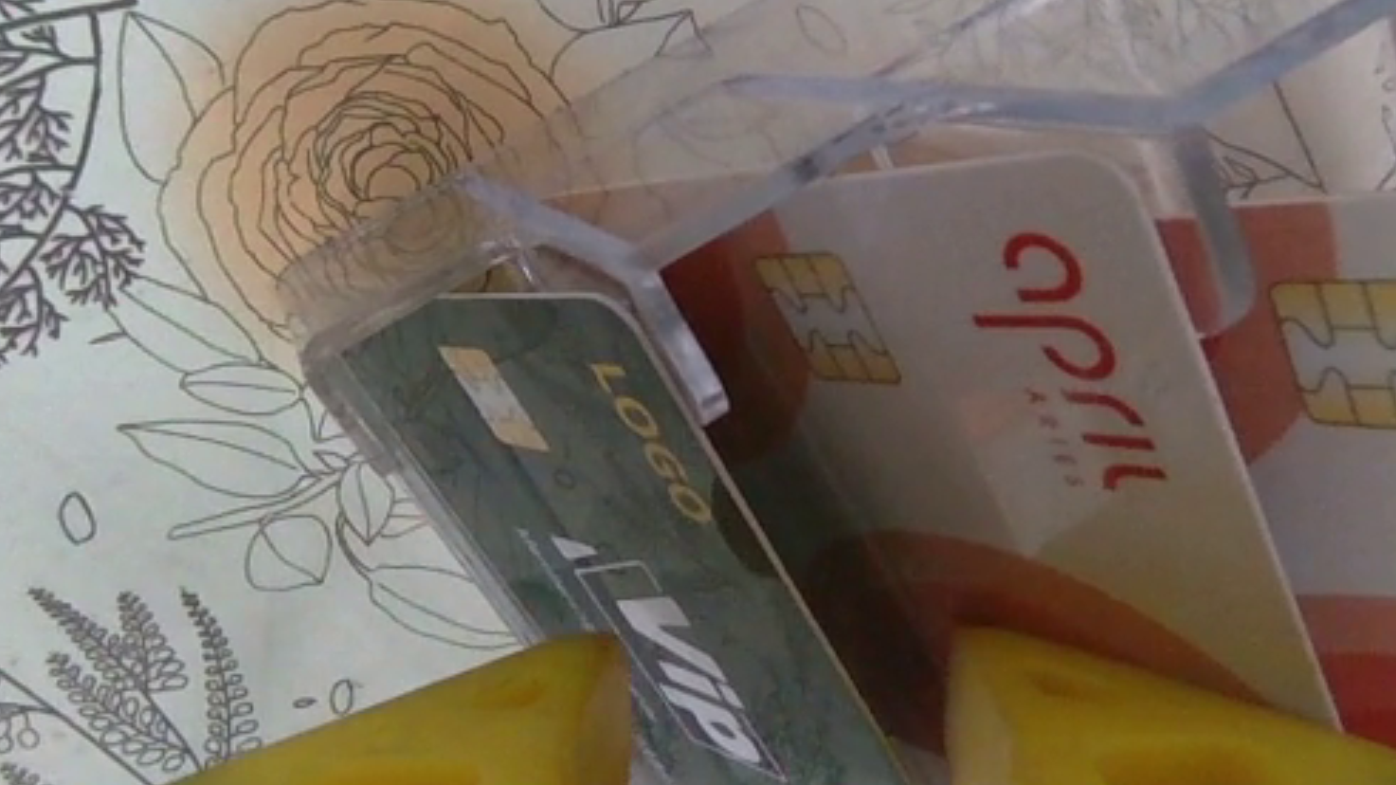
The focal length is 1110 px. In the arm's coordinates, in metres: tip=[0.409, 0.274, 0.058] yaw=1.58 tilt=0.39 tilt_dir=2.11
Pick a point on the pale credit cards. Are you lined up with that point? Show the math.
Pale credit cards: pixel (1081, 430)
Where the gripper would land: (790, 681)
Gap right in the picture ≈ 0.010 m
Gap up in the picture ≈ 0.030 m
Picture right, in the arm's axes = (cos(yaw), sin(yaw)) = (cos(1.58), sin(1.58)) = (-0.009, 1.000)
Picture up, in the arm's axes = (-sin(yaw), cos(yaw)) = (-1.000, -0.009)
Move = gap right × picture right + gap up × picture up = 0.010 × (-0.009, 1.000) + 0.030 × (-1.000, -0.009) = (-0.030, 0.010) m
Target = tip + move = (0.409, 0.274) + (-0.030, 0.010) = (0.379, 0.284) m
Length of the move = √((-0.030)² + 0.010²) = 0.032 m
Lined up (within 0.02 m)? 0.032 ≥ 0.02, so no
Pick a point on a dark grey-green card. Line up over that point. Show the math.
Dark grey-green card: pixel (666, 556)
Where the gripper would land: (790, 681)
Gap right in the picture ≈ -0.011 m
Gap up in the picture ≈ 0.016 m
Picture right, in the arm's axes = (cos(yaw), sin(yaw)) = (cos(1.58), sin(1.58)) = (-0.009, 1.000)
Picture up, in the arm's axes = (-sin(yaw), cos(yaw)) = (-1.000, -0.009)
Move = gap right × picture right + gap up × picture up = -0.011 × (-0.009, 1.000) + 0.016 × (-1.000, -0.009) = (-0.016, -0.011) m
Target = tip + move = (0.409, 0.274) + (-0.016, -0.011) = (0.393, 0.263) m
Length of the move = √((-0.016)² + (-0.011)²) = 0.019 m
Lined up before the move (within 0.02 m)? 0.019 < 0.02, so yes
